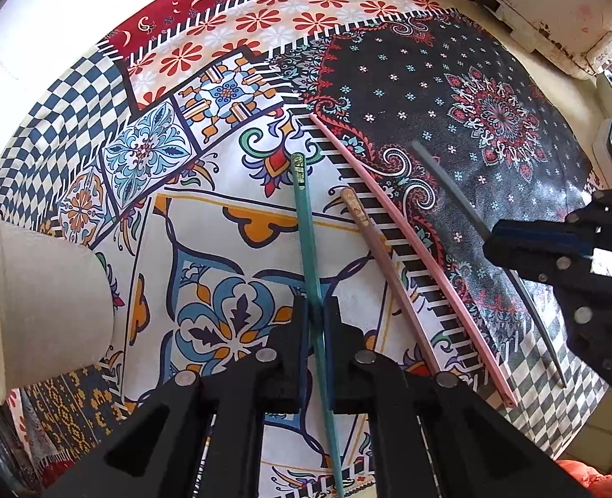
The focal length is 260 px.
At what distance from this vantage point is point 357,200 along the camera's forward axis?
5.19 inches

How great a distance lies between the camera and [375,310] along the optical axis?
0.13 m

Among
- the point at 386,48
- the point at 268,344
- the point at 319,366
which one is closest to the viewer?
the point at 268,344

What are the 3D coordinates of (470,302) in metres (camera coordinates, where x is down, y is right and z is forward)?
(0.031, 0.094, 0.127)

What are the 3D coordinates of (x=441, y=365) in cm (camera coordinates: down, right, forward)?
(6.6, 7.5, 12.3)

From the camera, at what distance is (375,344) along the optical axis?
126mm

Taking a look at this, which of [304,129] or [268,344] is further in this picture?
[304,129]

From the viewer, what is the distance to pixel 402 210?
136mm

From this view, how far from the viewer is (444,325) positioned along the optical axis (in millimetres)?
126

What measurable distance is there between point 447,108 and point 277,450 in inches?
9.64

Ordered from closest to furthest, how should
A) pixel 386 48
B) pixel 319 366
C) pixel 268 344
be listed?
pixel 268 344 → pixel 319 366 → pixel 386 48

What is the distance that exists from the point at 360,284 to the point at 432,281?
0.134 feet

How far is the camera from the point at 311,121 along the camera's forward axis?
0.470 feet

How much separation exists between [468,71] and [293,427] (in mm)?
287

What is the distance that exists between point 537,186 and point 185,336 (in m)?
0.26

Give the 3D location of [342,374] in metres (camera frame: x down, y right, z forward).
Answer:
(0.039, 0.011, 0.074)

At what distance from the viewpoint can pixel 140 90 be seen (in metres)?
0.15

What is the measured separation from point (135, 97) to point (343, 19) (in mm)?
185

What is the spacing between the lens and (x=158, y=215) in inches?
5.39

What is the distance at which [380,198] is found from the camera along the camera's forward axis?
13.2cm

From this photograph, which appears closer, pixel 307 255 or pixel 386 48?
pixel 307 255

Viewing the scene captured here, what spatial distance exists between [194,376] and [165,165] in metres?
0.13

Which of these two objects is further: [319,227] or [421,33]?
[421,33]
